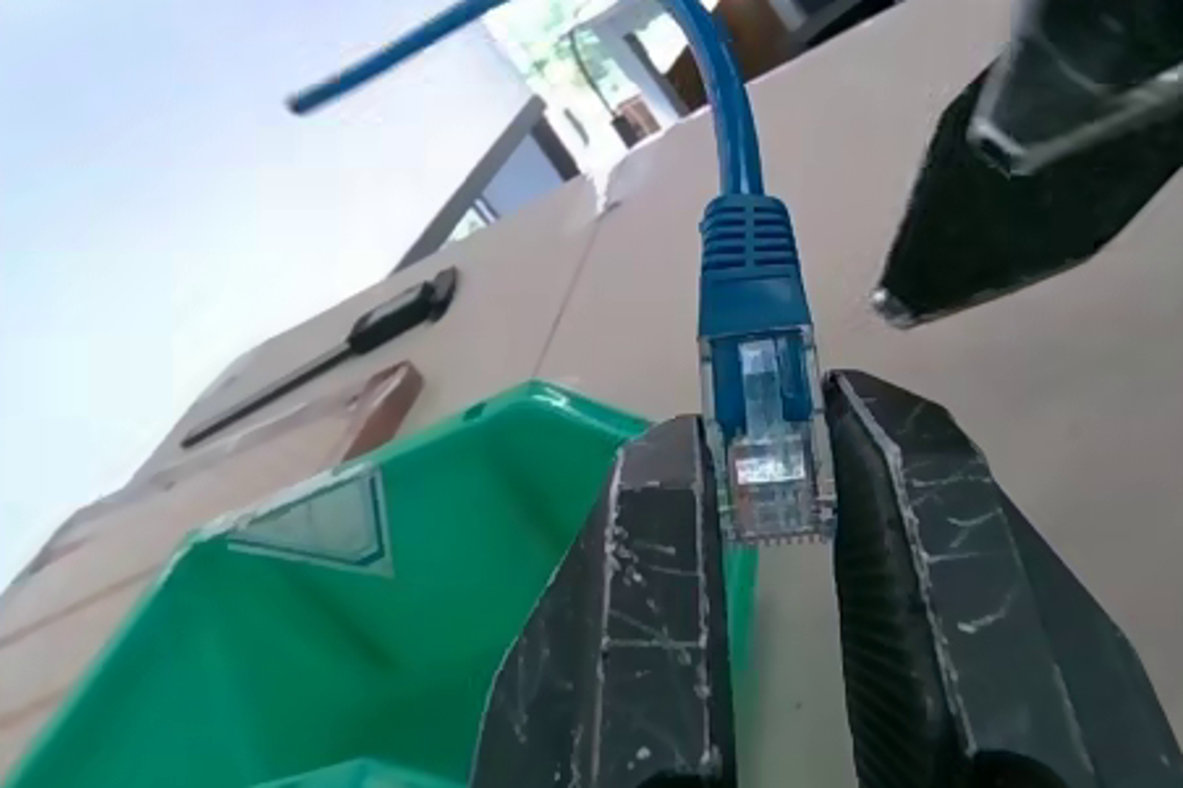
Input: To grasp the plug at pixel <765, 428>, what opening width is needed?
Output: Just about 1.0 centimeters.
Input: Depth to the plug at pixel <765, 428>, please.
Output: Depth: 9.3 centimeters.
